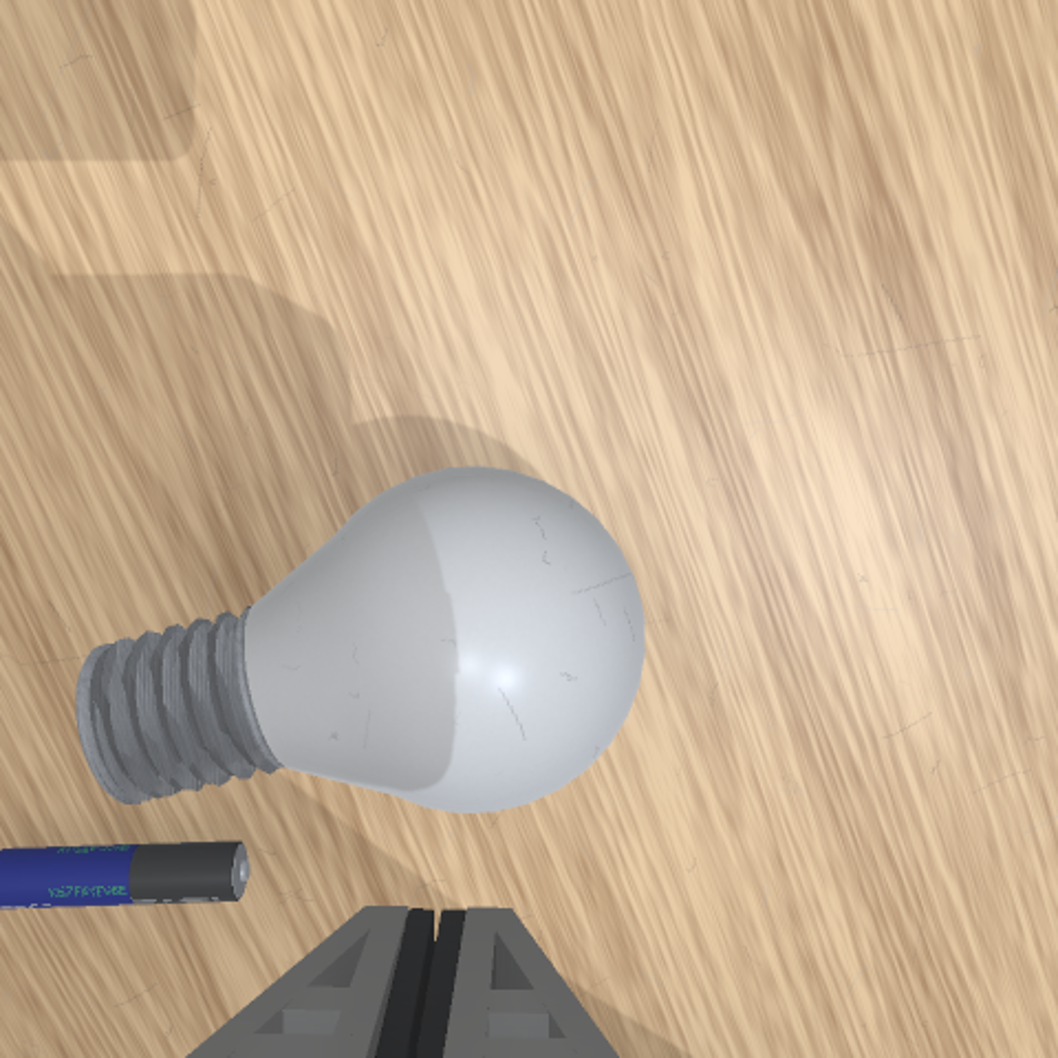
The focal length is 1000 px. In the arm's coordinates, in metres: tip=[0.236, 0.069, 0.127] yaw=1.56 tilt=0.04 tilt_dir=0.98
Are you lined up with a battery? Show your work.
Battery: at (117, 873)
Going straight down, the gripper lands at: (457, 786)
Offset right in the image ≈ -0.063 m
Offset up in the image ≈ -0.034 m
Image right, in the arm's axes = (cos(yaw), sin(yaw)) = (cos(1.56), sin(1.56)) = (0.011, 1.000)
Image up, in the arm's axes = (-sin(yaw), cos(yaw)) = (-1.000, 0.011)
Move = offset right * image right + offset up * image up = -0.063 * (0.011, 1.000) + (-0.034) * (-1.000, 0.011) = (0.033, -0.063) m
Goal = tip + move = (0.236, 0.069) + (0.033, -0.063) = (0.269, 0.006) m
Distance to move = sqrt(0.033^2 + (-0.063)^2) = 0.071 m
Lined up (within 0.02 m)? 0.071 >= 0.02, so no
